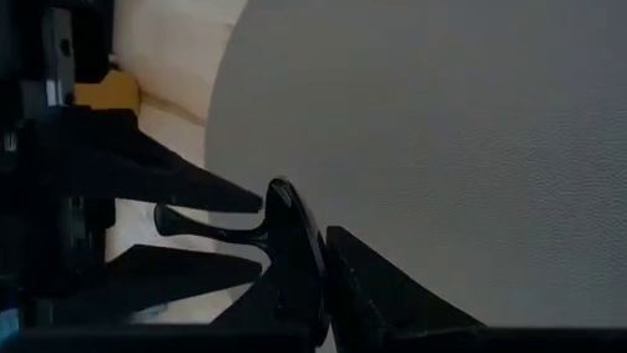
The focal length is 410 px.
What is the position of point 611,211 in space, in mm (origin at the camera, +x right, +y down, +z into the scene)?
(123, 14, 172)

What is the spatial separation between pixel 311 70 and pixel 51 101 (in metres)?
0.17

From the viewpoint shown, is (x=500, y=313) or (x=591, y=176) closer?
(x=591, y=176)

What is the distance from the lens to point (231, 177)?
1.156 feet

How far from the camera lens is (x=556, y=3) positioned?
0.585 ft

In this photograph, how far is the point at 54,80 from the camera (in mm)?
150

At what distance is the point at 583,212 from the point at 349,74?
145 mm

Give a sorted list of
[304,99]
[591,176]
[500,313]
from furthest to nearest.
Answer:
[304,99] → [500,313] → [591,176]

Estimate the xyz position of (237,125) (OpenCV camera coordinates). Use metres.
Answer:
(-0.065, -0.043, 0.338)

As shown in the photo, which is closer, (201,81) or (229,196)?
(229,196)

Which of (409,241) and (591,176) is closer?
(591,176)

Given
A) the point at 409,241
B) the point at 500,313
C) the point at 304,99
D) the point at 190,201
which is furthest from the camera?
the point at 304,99

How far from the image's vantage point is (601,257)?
17.6cm

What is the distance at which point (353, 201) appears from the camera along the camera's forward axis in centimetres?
26.2

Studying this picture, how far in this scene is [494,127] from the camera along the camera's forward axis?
0.20 m

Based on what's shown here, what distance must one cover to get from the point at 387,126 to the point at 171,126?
0.27 m

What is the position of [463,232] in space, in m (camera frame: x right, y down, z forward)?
(0.078, 0.029, 0.215)

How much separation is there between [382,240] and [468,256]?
0.173 ft

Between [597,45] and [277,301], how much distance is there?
0.581 feet

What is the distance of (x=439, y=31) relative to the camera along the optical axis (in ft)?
0.70

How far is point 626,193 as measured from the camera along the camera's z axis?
16.9 cm

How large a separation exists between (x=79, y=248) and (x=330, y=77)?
0.582 feet

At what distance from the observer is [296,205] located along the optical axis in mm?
109
